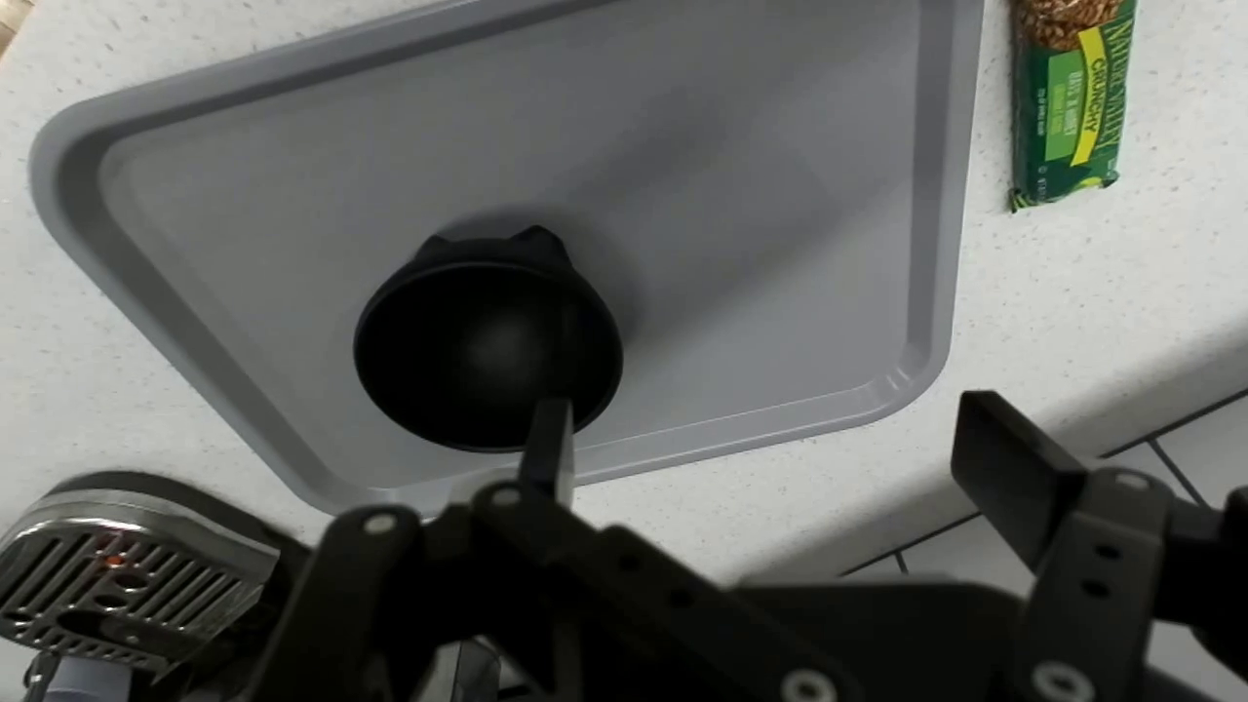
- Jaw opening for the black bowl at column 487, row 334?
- Looks like 0.118 metres.
